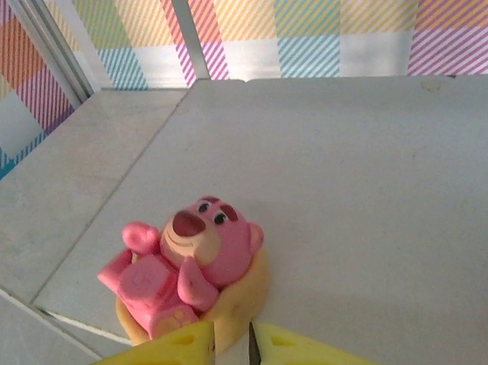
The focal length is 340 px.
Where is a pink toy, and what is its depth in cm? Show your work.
Location: (172, 272)
Endpoints: (126, 305), (232, 207)
Apparent span = √((232 - 126)² + (305 - 207)²) = 144 px
Real span ≈ 5.0 cm
Depth = focal length · real span / apparent span = 340 · 5.0 / 144 = 11.8 cm
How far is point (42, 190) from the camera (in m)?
0.506
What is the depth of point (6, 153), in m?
0.606
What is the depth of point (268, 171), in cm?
18.3
